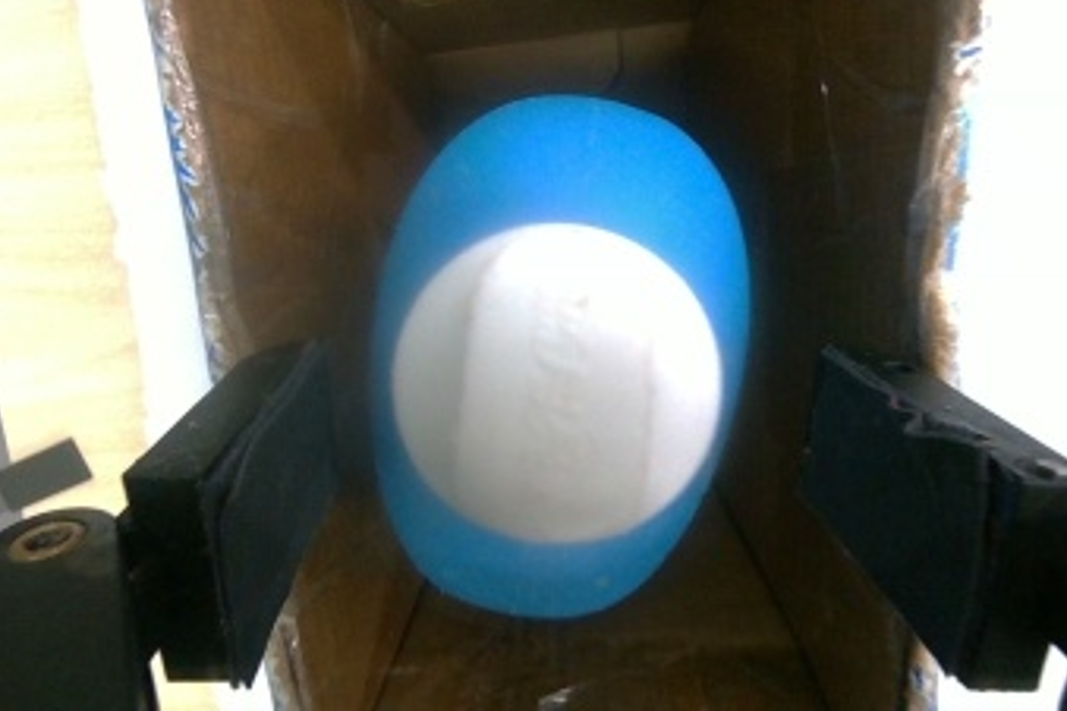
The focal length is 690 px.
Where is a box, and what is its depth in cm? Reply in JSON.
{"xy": [335, 58], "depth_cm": 14.4}
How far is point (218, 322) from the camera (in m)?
0.10
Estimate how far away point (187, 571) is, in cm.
6.4
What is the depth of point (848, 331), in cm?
10.0
